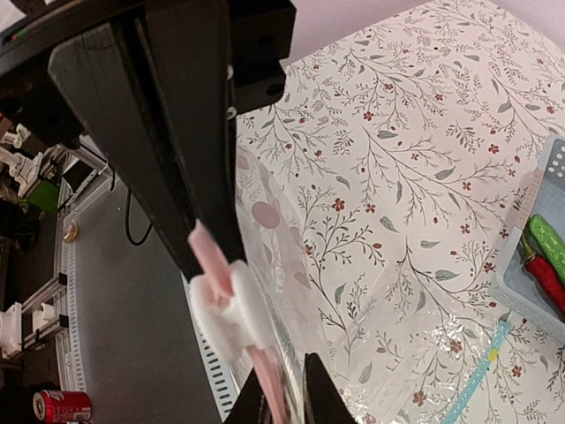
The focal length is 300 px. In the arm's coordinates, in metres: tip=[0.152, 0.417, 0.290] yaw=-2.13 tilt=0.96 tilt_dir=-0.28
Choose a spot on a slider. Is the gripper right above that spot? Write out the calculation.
Slider: at (231, 308)
Where the gripper would land: (374, 350)
Gap right in the picture ≈ 0.002 m
Gap up in the picture ≈ 0.014 m
Picture right, in the arm's axes = (cos(yaw), sin(yaw)) = (cos(-2.13), sin(-2.13)) = (-0.531, -0.848)
Picture up, in the arm's axes = (-sin(yaw), cos(yaw)) = (0.848, -0.531)
Move = gap right × picture right + gap up × picture up = 0.002 × (-0.531, -0.848) + 0.014 × (0.848, -0.531) = (0.011, -0.009) m
Target = tip + move = (0.152, 0.417) + (0.011, -0.009) = (0.163, 0.408) m
Length of the move = √(0.011² + (-0.009)²) = 0.014 m
Lined up (within 0.02 m)? 0.014 < 0.02, so yes
